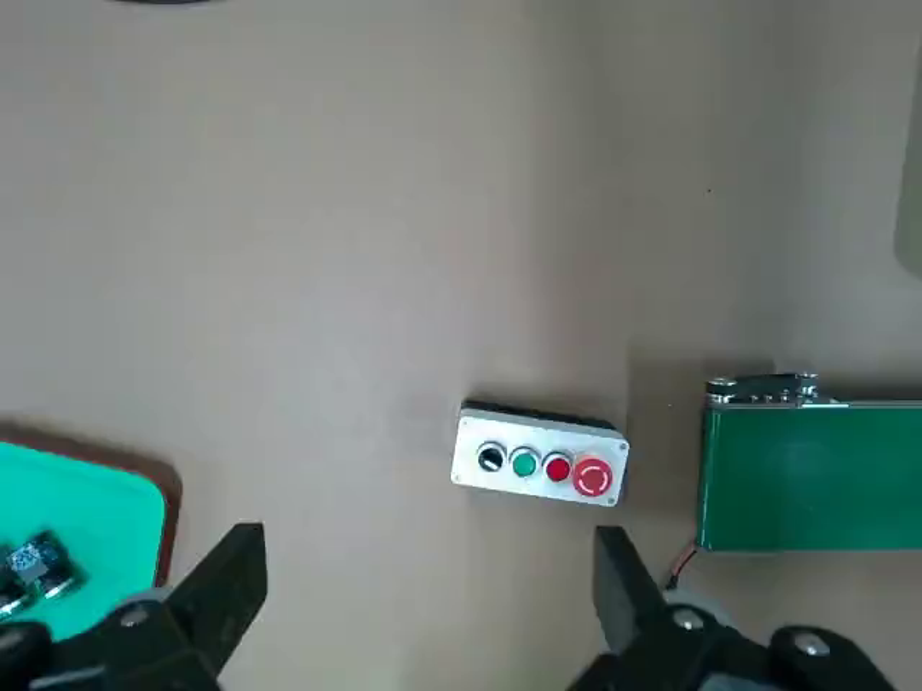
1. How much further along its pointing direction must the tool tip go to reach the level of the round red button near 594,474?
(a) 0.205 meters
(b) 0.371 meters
b
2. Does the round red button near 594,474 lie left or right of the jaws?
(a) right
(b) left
a
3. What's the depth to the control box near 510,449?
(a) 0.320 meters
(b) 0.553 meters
b
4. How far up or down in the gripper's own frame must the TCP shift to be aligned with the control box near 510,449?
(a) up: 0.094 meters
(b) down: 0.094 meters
b
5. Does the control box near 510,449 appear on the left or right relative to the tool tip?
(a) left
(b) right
b
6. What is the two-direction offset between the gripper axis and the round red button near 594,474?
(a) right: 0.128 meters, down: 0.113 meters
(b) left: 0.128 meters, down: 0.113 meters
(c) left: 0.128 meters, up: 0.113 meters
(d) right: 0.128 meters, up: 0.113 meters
a
